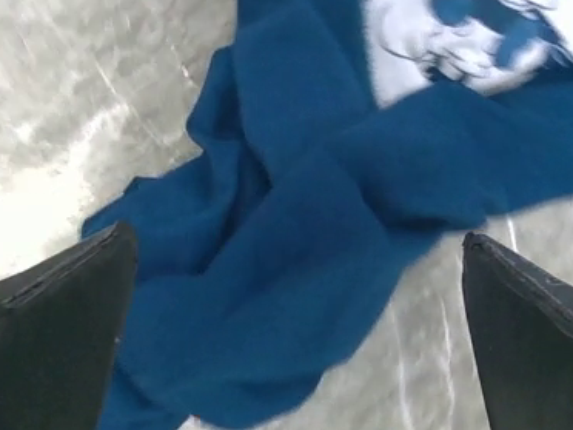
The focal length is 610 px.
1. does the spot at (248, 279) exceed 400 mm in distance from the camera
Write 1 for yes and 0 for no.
0
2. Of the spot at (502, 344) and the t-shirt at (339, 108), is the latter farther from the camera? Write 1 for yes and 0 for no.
1
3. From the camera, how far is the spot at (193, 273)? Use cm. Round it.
~25 cm
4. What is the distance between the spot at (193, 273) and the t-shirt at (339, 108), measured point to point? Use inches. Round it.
~4 in
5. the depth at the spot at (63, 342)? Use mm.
~114 mm
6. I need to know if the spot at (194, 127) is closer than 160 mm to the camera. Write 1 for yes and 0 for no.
0
